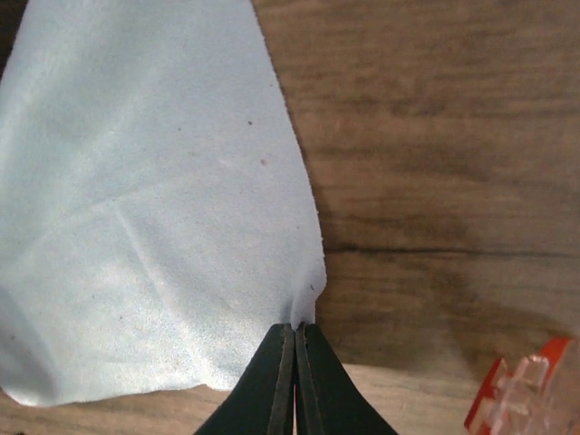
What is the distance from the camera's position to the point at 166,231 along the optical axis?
9.6 centimetres

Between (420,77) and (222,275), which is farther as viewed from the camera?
(222,275)

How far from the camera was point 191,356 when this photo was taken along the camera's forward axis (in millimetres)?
106

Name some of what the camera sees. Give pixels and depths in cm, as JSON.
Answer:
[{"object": "light blue cloth", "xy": [137, 227], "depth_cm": 9.8}]

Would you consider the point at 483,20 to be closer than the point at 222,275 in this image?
Yes

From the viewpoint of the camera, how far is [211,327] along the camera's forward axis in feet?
0.332

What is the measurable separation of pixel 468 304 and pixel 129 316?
0.096 metres

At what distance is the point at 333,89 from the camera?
0.250 feet

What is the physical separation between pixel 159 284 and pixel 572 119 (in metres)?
0.105

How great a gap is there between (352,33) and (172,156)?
0.051 m

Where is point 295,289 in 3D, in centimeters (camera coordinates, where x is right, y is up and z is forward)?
(0.2, -1.9, 9.2)

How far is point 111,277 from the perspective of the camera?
105 mm

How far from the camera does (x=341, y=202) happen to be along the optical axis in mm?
83

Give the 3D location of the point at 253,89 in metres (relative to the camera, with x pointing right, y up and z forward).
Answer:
(-0.008, 0.029, 0.080)

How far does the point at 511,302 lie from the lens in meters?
0.081

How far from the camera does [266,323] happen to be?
3.81 inches

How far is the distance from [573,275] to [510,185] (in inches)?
0.98

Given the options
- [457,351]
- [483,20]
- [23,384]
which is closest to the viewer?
[483,20]
